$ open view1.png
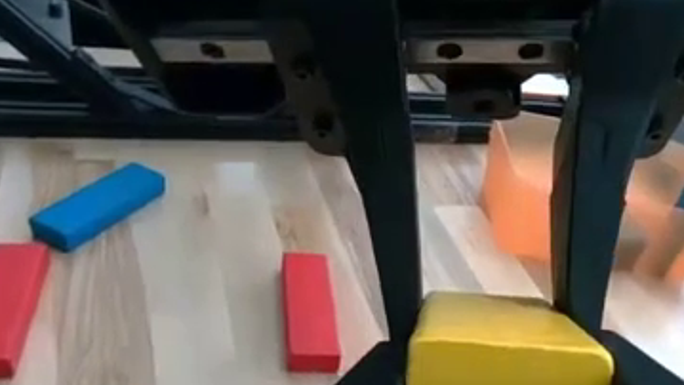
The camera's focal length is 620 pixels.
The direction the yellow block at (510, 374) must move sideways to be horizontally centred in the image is left.
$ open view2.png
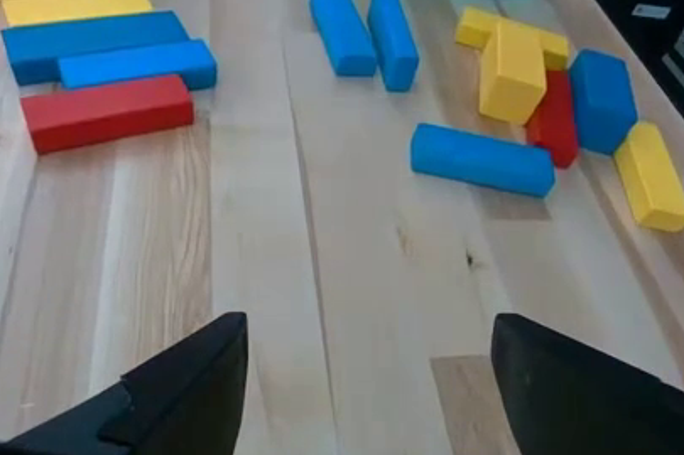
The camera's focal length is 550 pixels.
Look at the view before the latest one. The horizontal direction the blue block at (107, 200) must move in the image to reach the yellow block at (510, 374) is right.
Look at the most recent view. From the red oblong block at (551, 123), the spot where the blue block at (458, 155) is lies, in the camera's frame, 6.1 cm to the left, 2.3 cm down and 2.9 cm back.
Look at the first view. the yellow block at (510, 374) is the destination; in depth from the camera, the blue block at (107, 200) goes closer
